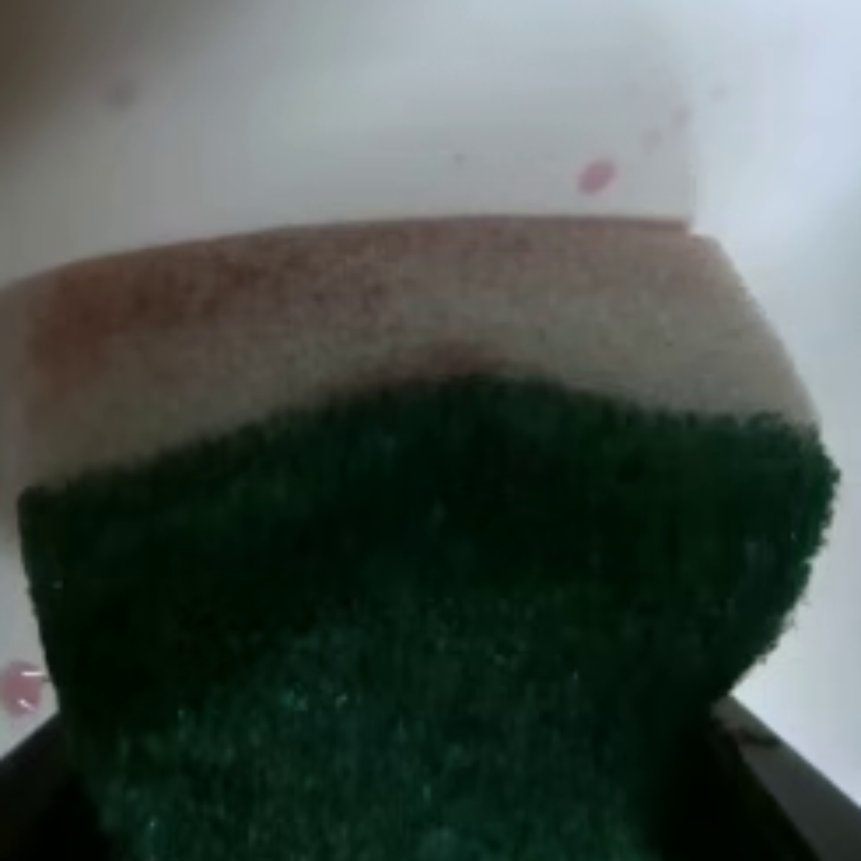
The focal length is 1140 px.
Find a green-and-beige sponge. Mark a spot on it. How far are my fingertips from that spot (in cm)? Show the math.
Where the fingertips would meet: at (393, 738), depth: about 9.5 cm
Green-and-beige sponge: at (439, 544), depth: about 7.0 cm
Forward = object depth - fingertip depth = 7.0 - 9.5 = -2.5 cm
Right of the fingertips: about 0.3 cm
Down from the fingertips: about -2.1 cm
Distance = sqrt(forward^2 + right^2 + down^2) = sqrt((-2.5)^2 + 0.3^2 + (-2.1)^2) = 3.3 cm
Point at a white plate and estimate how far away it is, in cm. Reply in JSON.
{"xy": [330, 19], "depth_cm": 8.6}
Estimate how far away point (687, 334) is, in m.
0.082
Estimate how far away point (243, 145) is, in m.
0.089
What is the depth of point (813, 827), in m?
0.068
